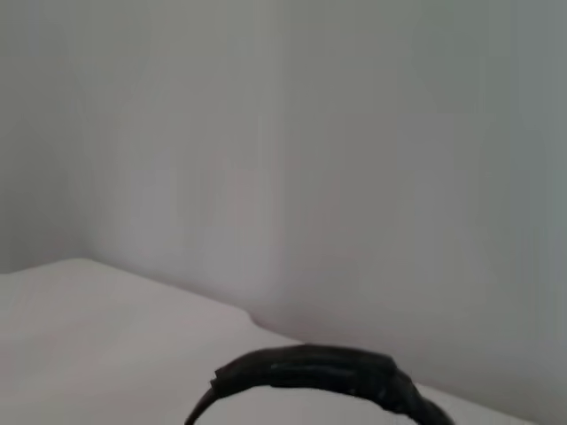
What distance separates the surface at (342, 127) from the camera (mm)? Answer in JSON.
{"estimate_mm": 511}
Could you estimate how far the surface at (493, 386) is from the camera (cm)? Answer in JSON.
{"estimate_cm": 46.9}
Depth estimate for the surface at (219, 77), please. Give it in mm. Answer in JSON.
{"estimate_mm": 601}
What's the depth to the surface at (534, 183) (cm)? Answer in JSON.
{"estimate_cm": 41.0}
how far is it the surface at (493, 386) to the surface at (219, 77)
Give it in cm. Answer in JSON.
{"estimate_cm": 41.7}
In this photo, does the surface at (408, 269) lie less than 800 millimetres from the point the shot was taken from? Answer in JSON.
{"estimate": true}
